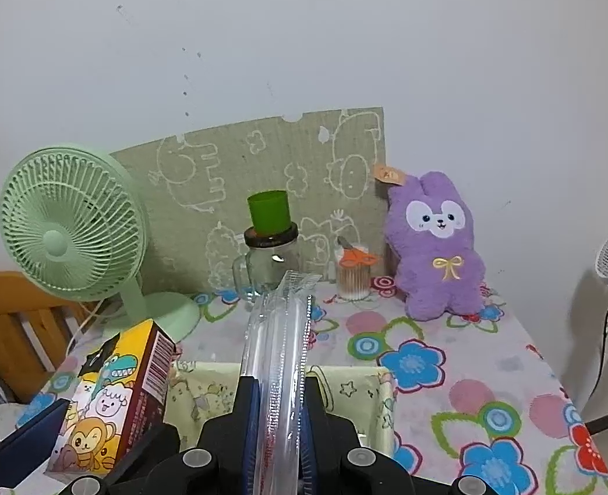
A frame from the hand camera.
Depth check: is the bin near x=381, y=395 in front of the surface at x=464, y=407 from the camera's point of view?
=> Yes.
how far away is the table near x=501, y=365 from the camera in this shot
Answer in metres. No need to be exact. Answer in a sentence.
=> The distance from the camera to the table near x=501, y=365 is 0.37 m.
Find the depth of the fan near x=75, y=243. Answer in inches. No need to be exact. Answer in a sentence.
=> The fan near x=75, y=243 has a depth from the camera of 14 in.
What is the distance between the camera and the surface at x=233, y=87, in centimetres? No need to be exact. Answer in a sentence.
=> Measured from the camera, the surface at x=233, y=87 is 51 cm away.
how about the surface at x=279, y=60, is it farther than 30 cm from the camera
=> Yes.
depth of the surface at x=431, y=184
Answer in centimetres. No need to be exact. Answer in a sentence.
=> In this image, the depth of the surface at x=431, y=184 is roughly 53 cm.
